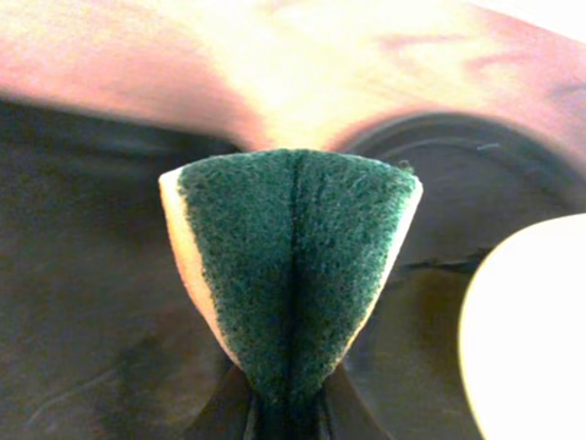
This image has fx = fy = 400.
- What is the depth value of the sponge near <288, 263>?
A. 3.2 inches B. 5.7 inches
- A
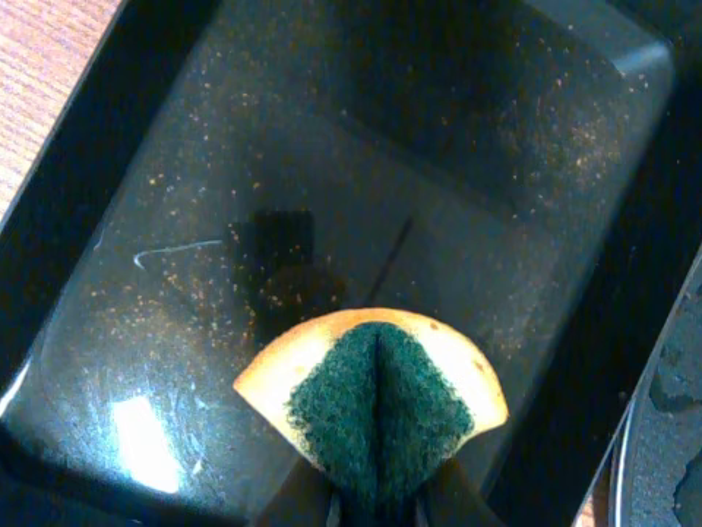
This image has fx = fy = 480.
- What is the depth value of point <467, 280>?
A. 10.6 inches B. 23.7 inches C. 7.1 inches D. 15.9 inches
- C
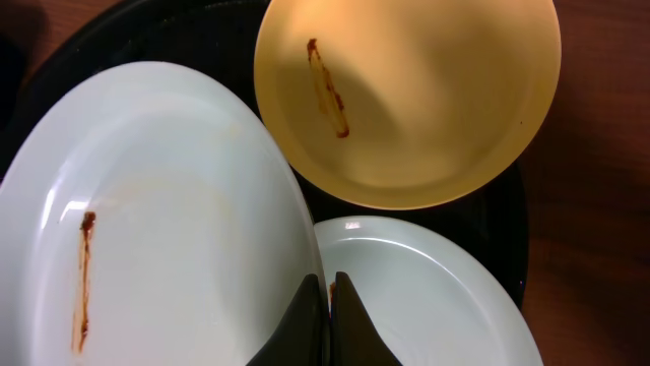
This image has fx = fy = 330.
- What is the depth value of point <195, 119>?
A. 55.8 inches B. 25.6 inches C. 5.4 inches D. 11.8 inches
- C
